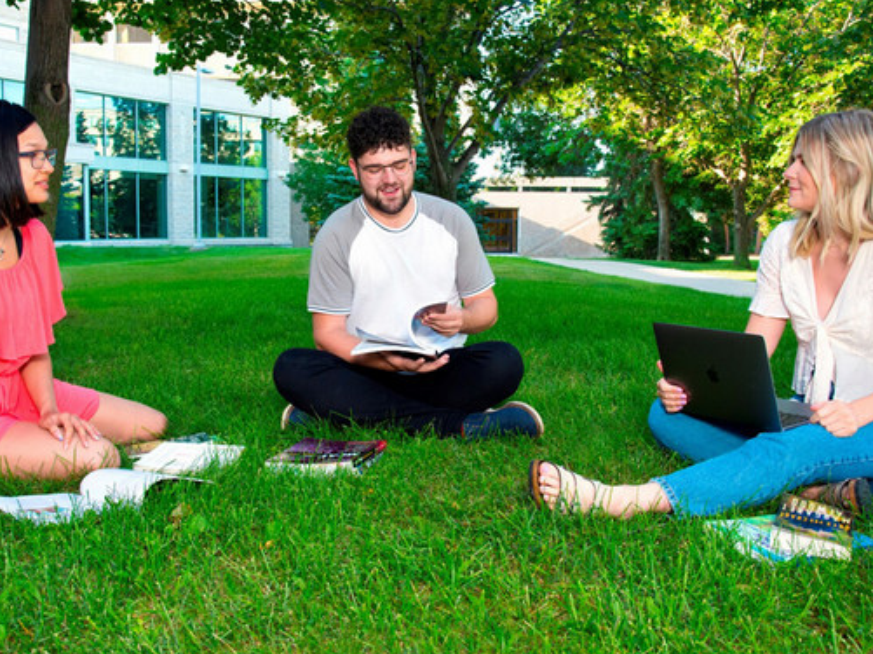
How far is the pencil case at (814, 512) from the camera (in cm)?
260.9
